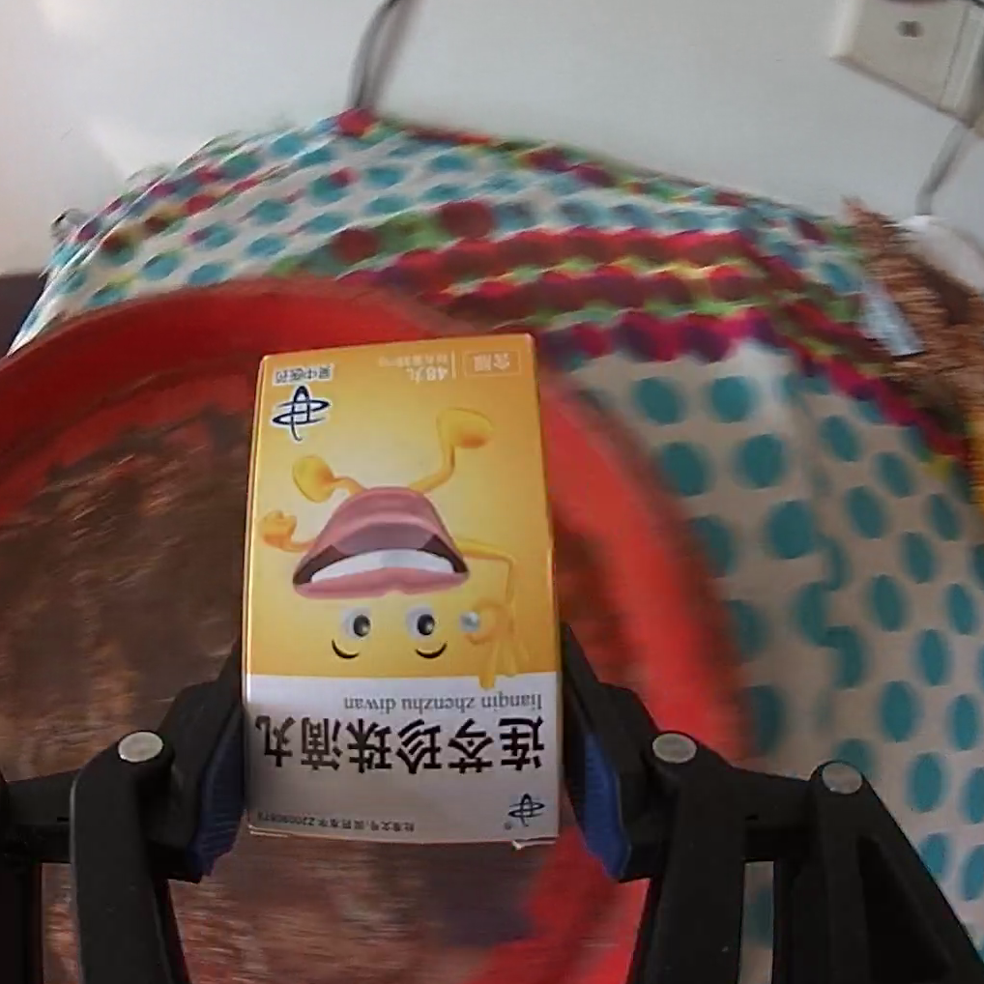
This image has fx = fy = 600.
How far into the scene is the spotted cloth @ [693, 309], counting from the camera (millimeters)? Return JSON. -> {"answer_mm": 256}
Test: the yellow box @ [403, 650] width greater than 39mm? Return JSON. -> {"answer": true}
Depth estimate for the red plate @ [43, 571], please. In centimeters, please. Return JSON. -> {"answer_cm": 19.9}
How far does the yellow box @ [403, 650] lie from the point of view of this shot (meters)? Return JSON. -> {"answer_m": 0.088}
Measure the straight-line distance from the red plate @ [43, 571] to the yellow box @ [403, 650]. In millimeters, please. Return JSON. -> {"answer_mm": 180}
